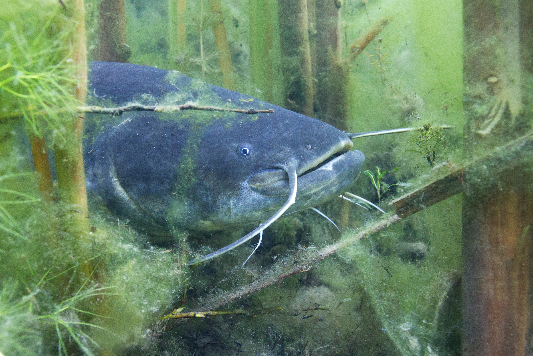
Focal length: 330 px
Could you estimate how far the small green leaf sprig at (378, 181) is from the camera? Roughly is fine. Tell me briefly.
The camera is 416mm from the small green leaf sprig at (378, 181).
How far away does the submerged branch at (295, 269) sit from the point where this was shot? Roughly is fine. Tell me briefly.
Somewhere near 361mm.
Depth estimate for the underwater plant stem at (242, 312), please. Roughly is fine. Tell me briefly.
Roughly 368mm.
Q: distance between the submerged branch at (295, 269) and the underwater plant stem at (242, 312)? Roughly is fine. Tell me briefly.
Approximately 77mm.
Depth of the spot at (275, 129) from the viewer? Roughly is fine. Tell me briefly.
Somewhere near 325mm.
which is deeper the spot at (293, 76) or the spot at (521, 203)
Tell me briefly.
The spot at (293, 76), I'd say.
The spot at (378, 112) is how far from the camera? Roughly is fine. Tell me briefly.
Roughly 540mm from the viewpoint.
